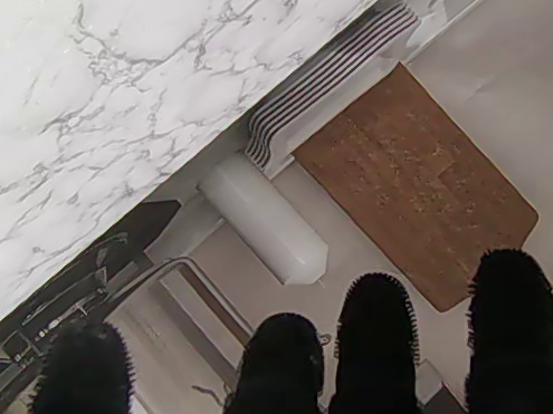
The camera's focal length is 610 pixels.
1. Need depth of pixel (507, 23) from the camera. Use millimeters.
685mm
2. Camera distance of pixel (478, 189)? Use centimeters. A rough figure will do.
67cm
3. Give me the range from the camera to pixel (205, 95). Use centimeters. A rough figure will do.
49cm
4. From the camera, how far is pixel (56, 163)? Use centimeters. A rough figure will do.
38cm
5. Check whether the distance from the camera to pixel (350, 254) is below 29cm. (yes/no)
no
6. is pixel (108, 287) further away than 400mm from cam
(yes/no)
yes
